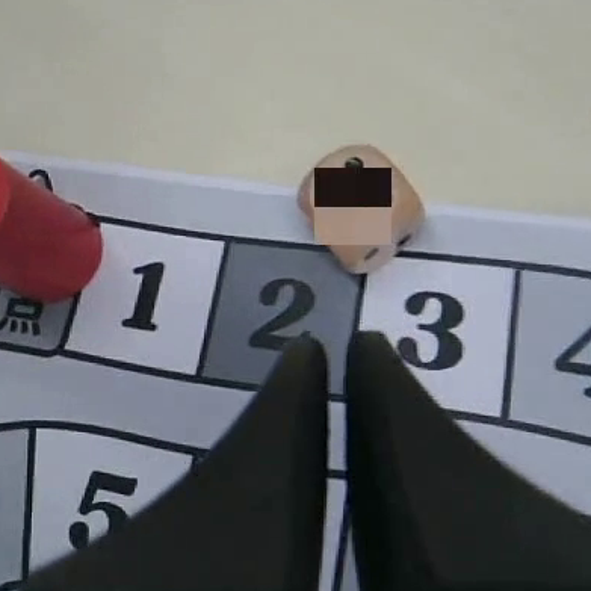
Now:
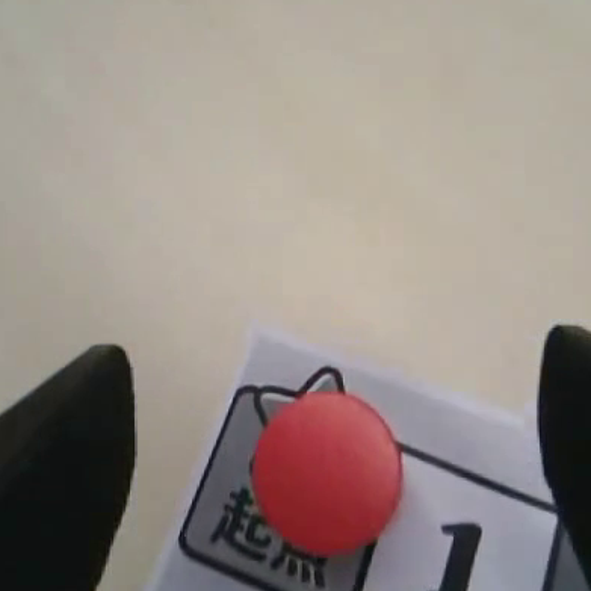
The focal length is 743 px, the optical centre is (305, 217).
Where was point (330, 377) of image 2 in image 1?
[39, 177]
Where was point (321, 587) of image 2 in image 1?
[37, 334]
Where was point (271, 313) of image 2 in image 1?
out of view
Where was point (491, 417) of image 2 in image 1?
[174, 179]
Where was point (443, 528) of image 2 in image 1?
[135, 271]
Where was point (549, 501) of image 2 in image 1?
[219, 233]
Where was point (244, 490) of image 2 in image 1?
out of view
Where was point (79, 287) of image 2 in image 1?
out of view
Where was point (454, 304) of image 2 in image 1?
[144, 97]
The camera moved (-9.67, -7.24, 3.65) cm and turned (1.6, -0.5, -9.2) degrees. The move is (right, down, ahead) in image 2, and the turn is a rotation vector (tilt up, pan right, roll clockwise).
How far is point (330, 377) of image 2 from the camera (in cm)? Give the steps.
Same point in image 1: (39, 177)
Lens distortion: small
Corrected for the turn = (39, 177) rotated by (-1.6, 0.5, 9.2) degrees = (55, 157)
Shift in x = 55 - 330 = -275 px
Pixels from centre = 55 - 305 = -250 px
Depth = (focal length * move right - pixels from centre * move ahead) / shift = (743 * (-9.67) - (-250) * 3.65) / (-275) = (-7184.81 - (-912.5)) / (-275) = -6272.31 / (-275) = 22.8 cm
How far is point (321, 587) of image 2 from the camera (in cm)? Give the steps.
Same point in image 1: (37, 334)
Lens distortion: small
Corrected for the turn = (37, 334) rotated by (-1.6, 0.5, 9.2) degrees = (26, 311)
Shift in x = 26 - 321 = -295 px
Pixels from centre = 26 - 305 = -279 px
Depth = (focal length * move right - pixels from centre * move ahead) / shift = (743 * (-9.67) - (-279) * 3.65) / (-295) = (-7184.81 - (-1018.35)) / (-295) = -6166.46 / (-295) = 20.9 cm
